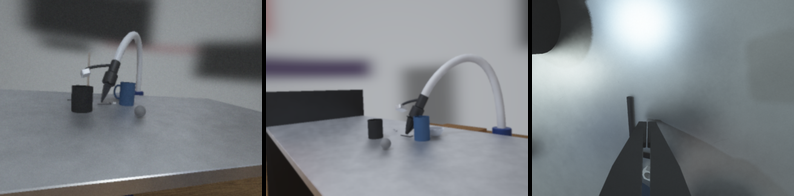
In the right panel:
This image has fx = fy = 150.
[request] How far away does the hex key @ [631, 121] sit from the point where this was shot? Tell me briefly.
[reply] The camera is 5.7 inches from the hex key @ [631, 121].
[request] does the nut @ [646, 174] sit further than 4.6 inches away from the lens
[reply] Yes
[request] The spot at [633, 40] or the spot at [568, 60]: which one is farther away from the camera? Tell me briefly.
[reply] the spot at [568, 60]
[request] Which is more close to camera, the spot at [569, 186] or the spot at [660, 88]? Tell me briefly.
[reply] The spot at [660, 88] sits closer.
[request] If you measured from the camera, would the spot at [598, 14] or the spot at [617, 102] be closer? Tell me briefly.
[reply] The nearer one is the spot at [598, 14].
